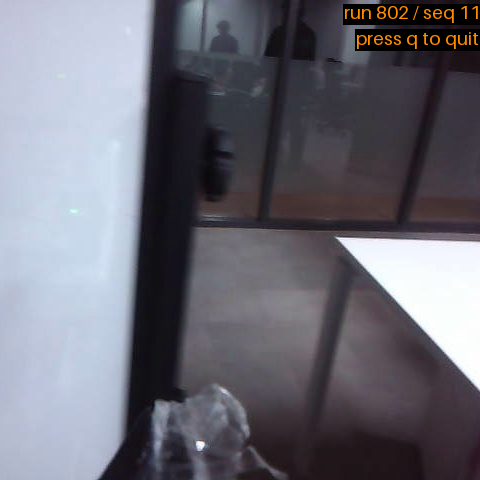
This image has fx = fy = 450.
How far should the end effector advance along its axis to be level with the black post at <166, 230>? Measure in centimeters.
19.0 centimetres

